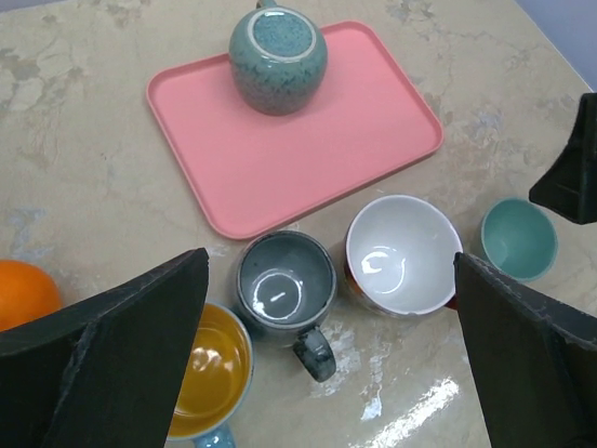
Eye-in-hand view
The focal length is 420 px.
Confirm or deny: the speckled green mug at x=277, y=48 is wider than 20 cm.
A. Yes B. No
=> B.
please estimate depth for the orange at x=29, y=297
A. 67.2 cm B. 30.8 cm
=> B.
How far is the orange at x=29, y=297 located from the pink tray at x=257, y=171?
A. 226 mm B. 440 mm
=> A.
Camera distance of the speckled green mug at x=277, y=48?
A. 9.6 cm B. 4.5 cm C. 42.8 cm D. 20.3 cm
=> C.
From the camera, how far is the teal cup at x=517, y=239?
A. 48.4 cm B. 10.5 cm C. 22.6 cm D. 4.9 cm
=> A.
